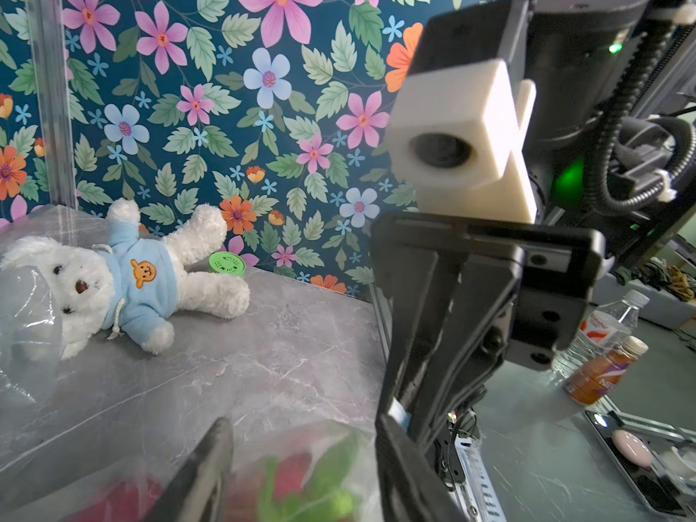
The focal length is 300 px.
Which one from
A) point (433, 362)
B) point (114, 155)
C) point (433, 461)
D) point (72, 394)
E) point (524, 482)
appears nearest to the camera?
point (433, 362)

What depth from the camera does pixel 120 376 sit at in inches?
13.93

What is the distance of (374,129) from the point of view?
1.959ft

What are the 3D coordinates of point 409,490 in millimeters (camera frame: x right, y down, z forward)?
(13, 48, 69)

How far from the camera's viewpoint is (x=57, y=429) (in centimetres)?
28.6

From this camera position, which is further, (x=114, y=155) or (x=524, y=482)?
(x=114, y=155)

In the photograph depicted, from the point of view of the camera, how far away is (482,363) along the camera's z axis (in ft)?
0.504

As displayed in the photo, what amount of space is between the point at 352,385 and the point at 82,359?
0.396 m

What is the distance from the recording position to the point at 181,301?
1.439 ft

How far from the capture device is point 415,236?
0.507 ft

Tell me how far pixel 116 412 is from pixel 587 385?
2.886ft

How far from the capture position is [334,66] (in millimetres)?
538

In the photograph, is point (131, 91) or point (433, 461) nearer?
point (433, 461)

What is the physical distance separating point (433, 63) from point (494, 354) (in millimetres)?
123

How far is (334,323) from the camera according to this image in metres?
0.618

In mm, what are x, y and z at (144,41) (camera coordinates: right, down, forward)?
(-353, -358, 475)

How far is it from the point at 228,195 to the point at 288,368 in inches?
14.61

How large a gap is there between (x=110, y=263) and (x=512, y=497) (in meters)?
0.655

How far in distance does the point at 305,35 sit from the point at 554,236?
1.761 feet

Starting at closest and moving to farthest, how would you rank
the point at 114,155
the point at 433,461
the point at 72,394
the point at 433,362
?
1. the point at 433,362
2. the point at 72,394
3. the point at 433,461
4. the point at 114,155

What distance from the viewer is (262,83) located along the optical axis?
533 millimetres

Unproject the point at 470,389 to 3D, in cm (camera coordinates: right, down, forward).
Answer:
(5.7, 5.8, 15.2)
